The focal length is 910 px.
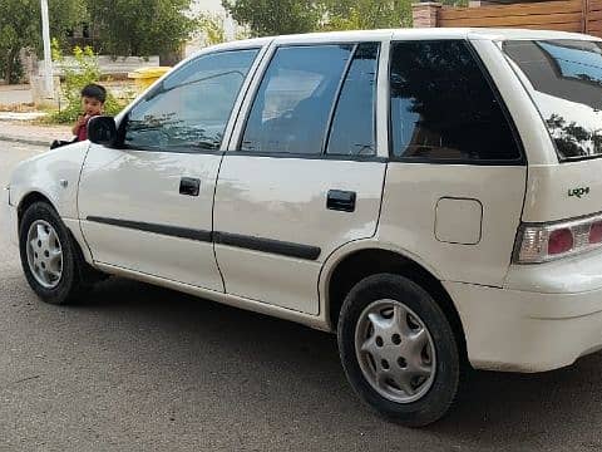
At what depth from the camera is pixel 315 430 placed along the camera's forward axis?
3884 millimetres

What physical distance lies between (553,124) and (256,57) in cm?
167

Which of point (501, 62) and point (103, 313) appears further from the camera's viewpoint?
point (103, 313)

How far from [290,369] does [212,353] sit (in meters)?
0.51

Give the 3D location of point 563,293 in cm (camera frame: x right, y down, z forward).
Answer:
(97, 25, 333)

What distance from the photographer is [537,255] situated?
11.1ft

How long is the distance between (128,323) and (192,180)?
50.8 inches

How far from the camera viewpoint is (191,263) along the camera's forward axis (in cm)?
475

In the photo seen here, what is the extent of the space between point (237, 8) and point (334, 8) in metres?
4.07

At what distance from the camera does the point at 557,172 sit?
11.0 ft

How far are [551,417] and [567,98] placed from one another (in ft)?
4.50

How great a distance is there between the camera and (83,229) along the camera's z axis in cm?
545

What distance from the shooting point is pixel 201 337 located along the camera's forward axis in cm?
520

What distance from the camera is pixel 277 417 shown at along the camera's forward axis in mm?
4028

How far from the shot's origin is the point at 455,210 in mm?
3520

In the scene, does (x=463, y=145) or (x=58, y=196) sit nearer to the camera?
(x=463, y=145)

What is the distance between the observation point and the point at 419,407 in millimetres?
3790

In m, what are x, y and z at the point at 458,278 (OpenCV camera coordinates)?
(0.61, 0.20, 3.52)

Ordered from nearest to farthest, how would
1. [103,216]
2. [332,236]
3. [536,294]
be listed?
1. [536,294]
2. [332,236]
3. [103,216]

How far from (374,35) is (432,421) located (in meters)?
1.70

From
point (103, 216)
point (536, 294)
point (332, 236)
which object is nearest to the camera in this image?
point (536, 294)

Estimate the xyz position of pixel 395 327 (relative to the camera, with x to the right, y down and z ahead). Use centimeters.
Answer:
(40, 42, 383)
